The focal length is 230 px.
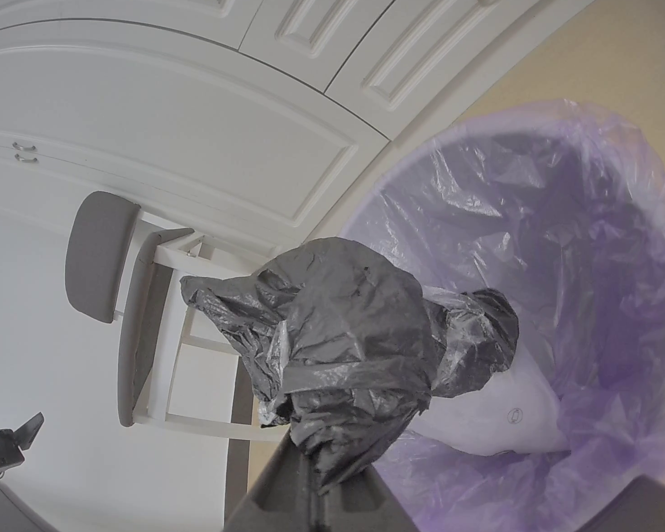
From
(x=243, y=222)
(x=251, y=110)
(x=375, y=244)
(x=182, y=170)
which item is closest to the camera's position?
(x=375, y=244)

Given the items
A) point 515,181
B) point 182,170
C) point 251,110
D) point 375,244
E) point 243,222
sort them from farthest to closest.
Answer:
1. point 243,222
2. point 182,170
3. point 251,110
4. point 375,244
5. point 515,181

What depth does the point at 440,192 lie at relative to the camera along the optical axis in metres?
0.14

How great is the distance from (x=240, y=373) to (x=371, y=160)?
990 millimetres

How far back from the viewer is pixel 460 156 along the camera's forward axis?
0.12 m

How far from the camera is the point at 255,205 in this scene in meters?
0.64

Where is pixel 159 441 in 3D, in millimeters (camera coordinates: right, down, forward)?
(-663, 656, 600)

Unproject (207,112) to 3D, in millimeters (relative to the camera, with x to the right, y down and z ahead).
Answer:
(-257, -339, 421)

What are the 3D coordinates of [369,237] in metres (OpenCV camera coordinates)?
(0.030, -0.023, 0.189)

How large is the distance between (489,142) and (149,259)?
1.254 ft

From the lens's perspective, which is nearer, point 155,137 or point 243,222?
point 155,137

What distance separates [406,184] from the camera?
163 mm

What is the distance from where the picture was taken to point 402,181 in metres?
0.16

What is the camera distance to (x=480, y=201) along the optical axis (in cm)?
12.5

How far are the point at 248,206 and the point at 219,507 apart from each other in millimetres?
1119

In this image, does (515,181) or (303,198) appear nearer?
(515,181)

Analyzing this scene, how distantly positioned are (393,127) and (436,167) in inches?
16.66

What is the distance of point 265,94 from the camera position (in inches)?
16.29

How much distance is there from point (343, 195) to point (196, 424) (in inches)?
25.87

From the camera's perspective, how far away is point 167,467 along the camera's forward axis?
556 mm

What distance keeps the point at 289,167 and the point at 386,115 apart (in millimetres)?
251

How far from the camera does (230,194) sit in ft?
1.97

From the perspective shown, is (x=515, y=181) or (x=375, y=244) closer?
(x=515, y=181)
